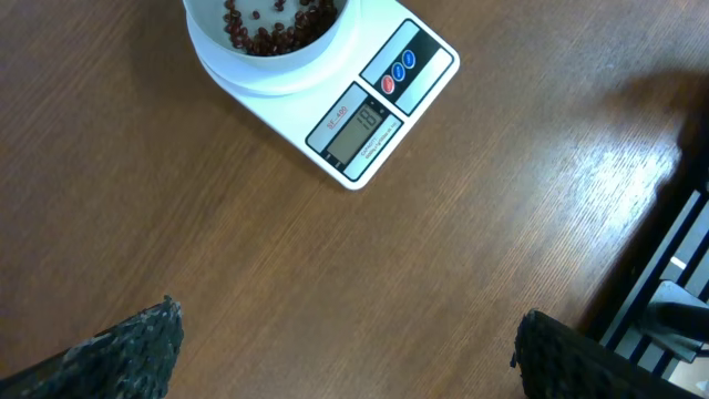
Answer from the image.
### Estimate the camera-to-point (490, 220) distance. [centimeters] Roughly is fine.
about 31 cm

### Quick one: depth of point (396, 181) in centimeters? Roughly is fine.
about 32 cm

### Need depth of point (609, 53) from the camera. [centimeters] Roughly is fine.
about 33 cm

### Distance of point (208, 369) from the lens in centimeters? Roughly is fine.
about 30 cm

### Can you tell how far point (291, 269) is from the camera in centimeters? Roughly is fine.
about 31 cm

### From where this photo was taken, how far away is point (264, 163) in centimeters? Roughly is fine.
about 32 cm

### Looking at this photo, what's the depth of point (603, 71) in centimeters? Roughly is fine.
about 33 cm

